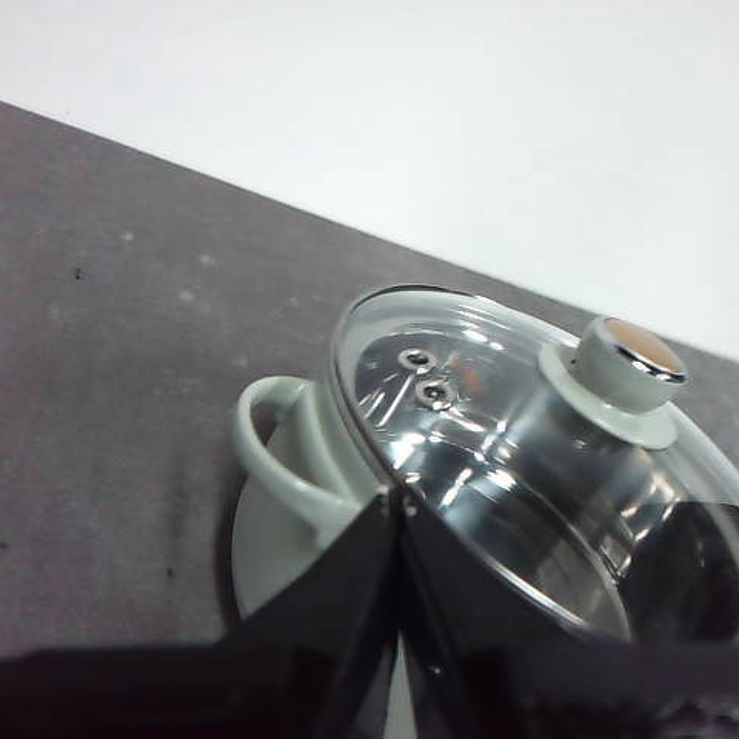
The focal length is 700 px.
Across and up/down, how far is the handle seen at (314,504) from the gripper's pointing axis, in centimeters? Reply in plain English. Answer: The in-plane displacement from the gripper axis to the handle seen at (314,504) amounts to 2.8 centimeters left and 5.4 centimeters down.
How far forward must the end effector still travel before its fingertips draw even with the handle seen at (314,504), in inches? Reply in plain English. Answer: The approach-axis offset between the TCP and the handle seen at (314,504) is 3.6 inches.
